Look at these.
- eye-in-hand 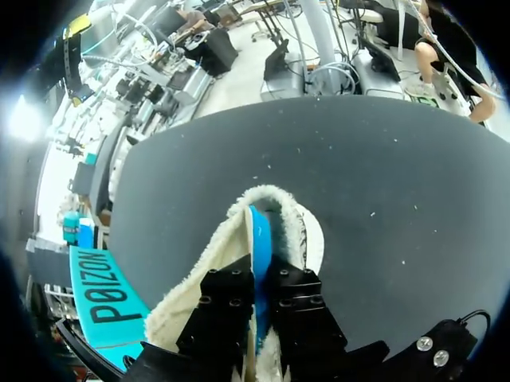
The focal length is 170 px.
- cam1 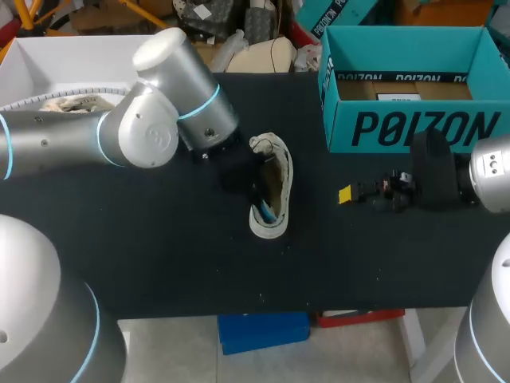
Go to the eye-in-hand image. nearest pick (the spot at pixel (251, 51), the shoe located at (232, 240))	The shoe located at (232, 240)
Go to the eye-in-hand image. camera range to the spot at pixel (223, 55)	142.5 cm
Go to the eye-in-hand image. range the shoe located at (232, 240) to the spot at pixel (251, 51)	234.0 cm
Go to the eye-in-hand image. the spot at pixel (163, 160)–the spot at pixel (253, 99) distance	123.6 cm
